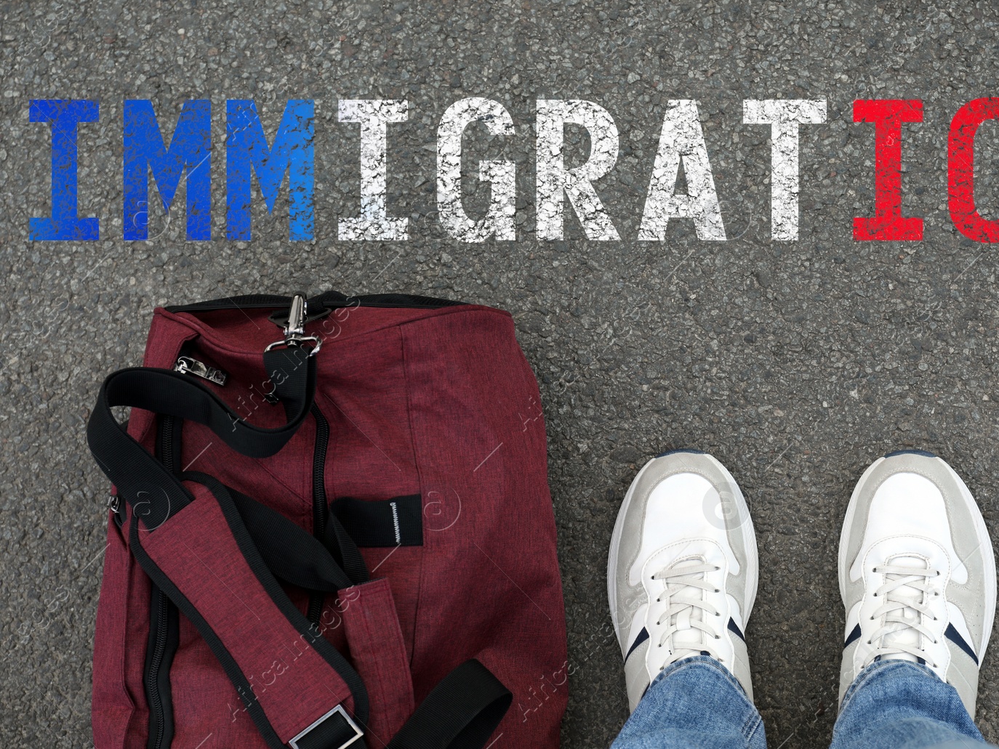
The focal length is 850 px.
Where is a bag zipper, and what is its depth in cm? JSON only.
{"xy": [319, 499], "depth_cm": 51.3}
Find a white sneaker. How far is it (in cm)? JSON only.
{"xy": [917, 572], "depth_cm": 62.4}
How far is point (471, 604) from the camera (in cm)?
52.3
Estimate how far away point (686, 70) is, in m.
0.641
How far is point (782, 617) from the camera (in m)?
0.632
